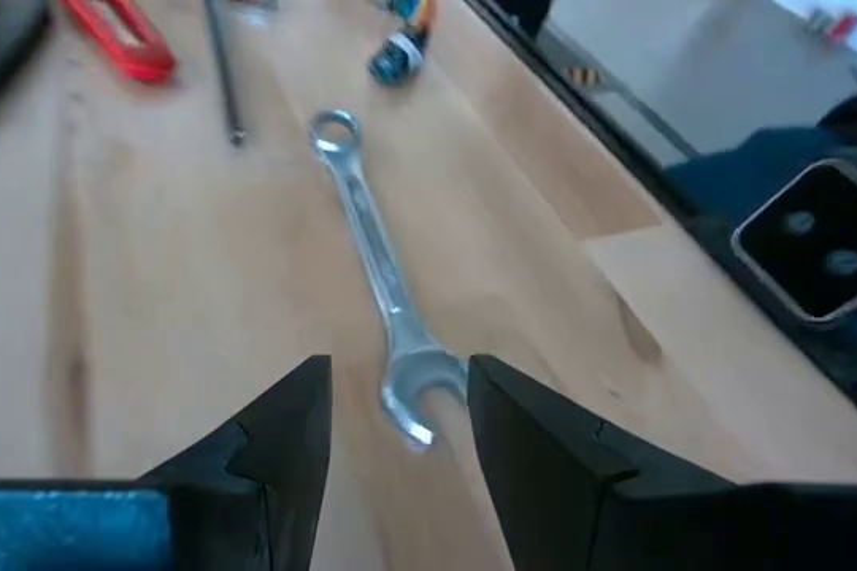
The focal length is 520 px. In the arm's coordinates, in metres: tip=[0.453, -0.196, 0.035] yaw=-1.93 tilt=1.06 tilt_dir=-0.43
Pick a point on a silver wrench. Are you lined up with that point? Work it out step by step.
Silver wrench: at (422, 367)
Spot straight below the gripper: (380, 453)
Gap right in the picture ≈ 0.014 m
Gap up in the picture ≈ 0.026 m
Picture right, in the arm's axes = (cos(yaw), sin(yaw)) = (cos(-1.93), sin(-1.93)) = (-0.352, -0.936)
Picture up, in the arm's axes = (-sin(yaw), cos(yaw)) = (0.936, -0.352)
Move = gap right × picture right + gap up × picture up = 0.014 × (-0.352, -0.936) + 0.026 × (0.936, -0.352) = (0.019, -0.022) m
Target = tip + move = (0.453, -0.196) + (0.019, -0.022) = (0.472, -0.218) m
Distance to move = √(0.019² + (-0.022)²) = 0.029 m
Lined up (within 0.02 m)? 0.029 ≥ 0.02, so no
